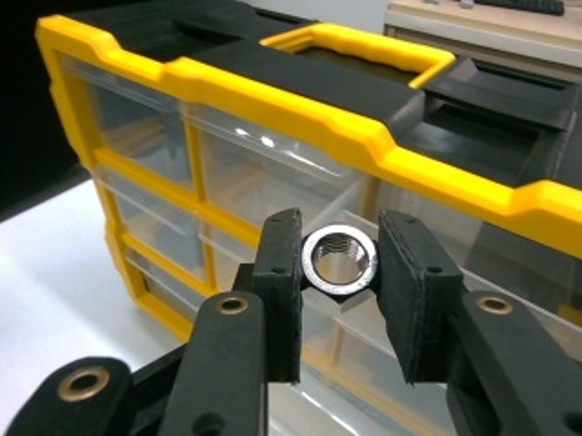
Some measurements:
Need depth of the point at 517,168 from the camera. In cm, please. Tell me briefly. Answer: About 16.4 cm from the camera.
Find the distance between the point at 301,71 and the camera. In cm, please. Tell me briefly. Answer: Roughly 21.6 cm from the viewpoint.
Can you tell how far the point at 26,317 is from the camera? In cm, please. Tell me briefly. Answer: 46.0 cm, roughly.
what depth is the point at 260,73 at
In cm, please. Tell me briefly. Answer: 21.2 cm, roughly.
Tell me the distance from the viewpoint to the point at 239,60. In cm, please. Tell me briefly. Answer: About 22.6 cm from the camera.
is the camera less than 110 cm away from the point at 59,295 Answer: yes
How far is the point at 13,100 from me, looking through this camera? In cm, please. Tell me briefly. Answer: Roughly 126.1 cm.
